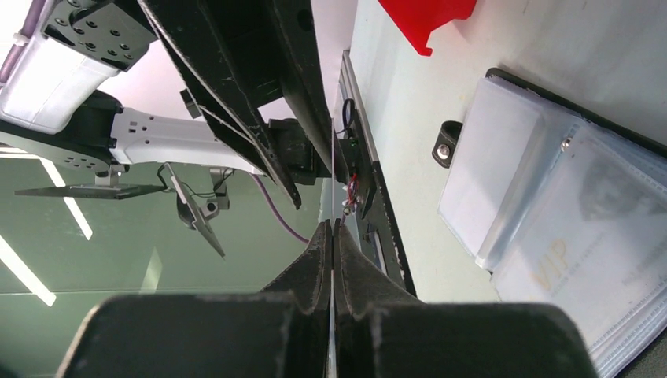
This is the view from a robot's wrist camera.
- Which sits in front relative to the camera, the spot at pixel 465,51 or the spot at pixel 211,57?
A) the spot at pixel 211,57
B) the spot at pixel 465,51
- A
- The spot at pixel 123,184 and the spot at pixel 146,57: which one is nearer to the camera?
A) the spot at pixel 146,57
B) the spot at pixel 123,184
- A
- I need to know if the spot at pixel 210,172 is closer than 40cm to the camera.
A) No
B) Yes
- A
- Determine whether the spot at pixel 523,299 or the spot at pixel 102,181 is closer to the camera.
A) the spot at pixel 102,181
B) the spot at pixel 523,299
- B
